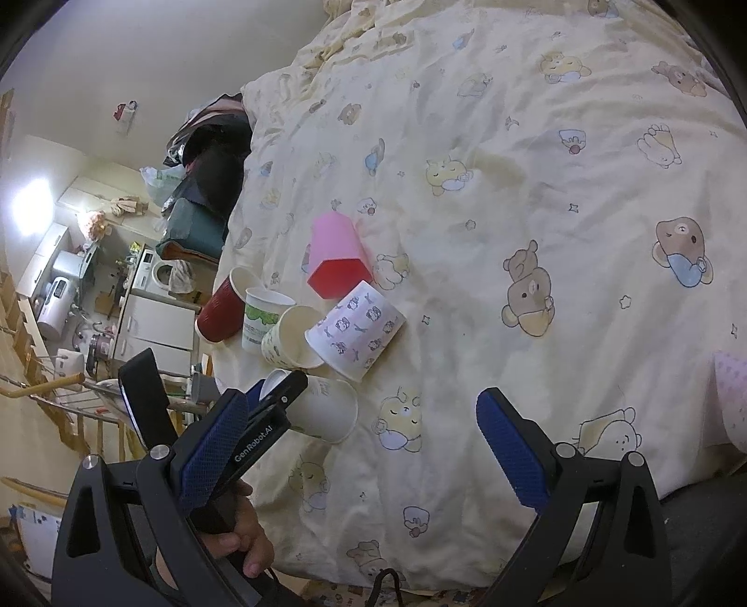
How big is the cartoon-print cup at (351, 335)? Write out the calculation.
Real size ≈ 7.0 cm
Edge pixels: (327, 362), (385, 299)
Apparent size = √((385 − 327)² + (362 − 299)²) = 86 px
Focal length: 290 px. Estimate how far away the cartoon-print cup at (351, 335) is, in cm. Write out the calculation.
Distance from the camera = focal length × real size ÷ apparent size = 290 × 7.0 ÷ 86 = 23.6 cm
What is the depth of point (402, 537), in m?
0.188
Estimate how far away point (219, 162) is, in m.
0.846
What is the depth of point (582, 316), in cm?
14.8
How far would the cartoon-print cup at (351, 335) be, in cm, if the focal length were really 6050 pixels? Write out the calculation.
Distance from the camera = focal length × real size ÷ apparent size = 6050 × 7.0 ÷ 86 = 492.4 cm
